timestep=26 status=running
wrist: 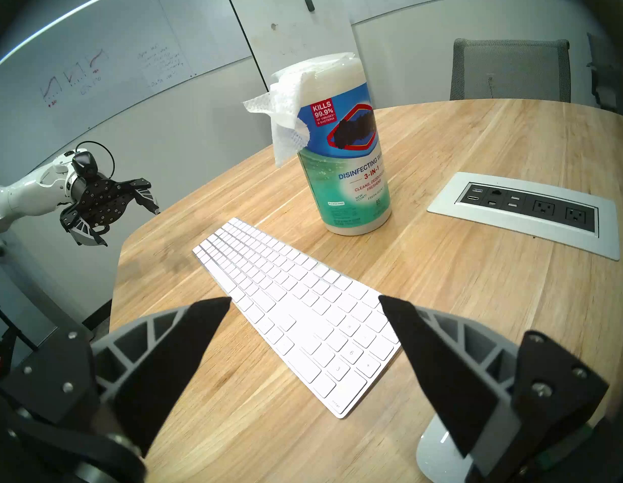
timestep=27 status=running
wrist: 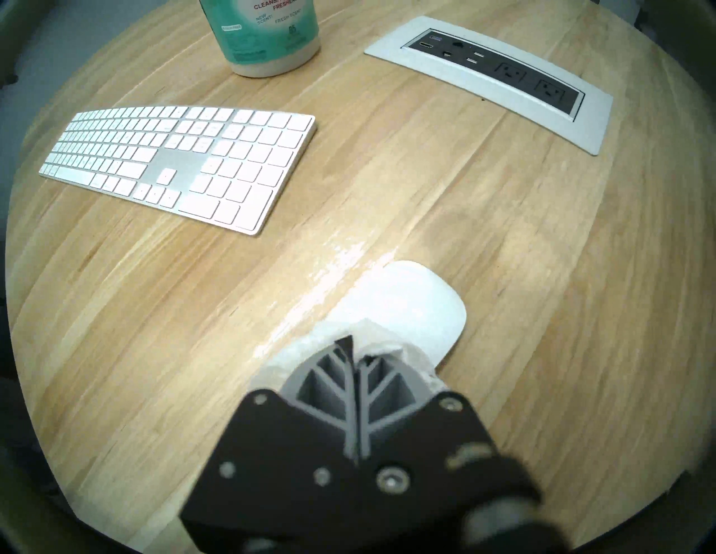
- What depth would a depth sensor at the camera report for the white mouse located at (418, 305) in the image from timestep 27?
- 14.0 cm.
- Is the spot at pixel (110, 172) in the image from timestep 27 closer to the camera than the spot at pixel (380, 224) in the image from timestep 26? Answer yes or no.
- Yes.
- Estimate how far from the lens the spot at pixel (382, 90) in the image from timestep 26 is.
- 245.5 cm.
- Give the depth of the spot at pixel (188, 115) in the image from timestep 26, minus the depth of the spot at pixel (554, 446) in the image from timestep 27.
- 162.5 cm.
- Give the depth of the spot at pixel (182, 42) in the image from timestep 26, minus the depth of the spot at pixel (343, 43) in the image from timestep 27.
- 125.9 cm.
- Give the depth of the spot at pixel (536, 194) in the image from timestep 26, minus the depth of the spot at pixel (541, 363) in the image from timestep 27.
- 15.3 cm.
